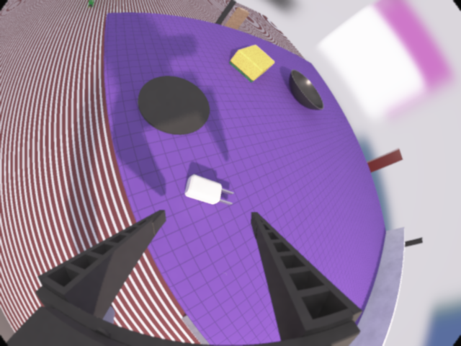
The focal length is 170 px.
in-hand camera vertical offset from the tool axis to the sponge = 22.8 centimeters up
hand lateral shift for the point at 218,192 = 0.8 centimeters to the right
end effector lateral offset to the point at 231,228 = 2.2 centimeters to the right
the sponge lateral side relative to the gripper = right
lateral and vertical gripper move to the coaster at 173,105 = 5.4 centimeters to the left and 11.4 centimeters up
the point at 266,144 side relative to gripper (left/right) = right
